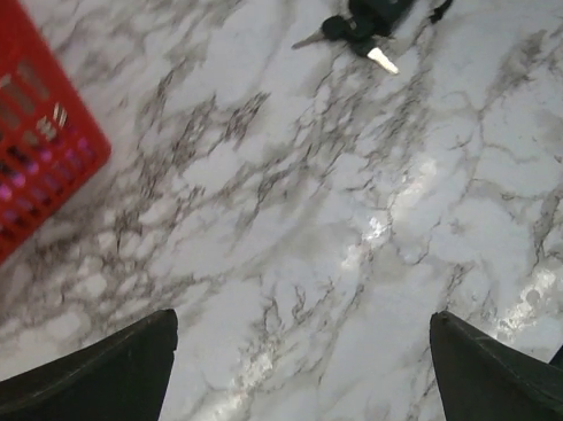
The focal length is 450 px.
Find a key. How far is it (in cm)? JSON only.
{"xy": [365, 48], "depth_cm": 47.0}
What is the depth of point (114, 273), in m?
0.421
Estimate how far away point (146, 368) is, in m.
0.125
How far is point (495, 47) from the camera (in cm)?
48.0
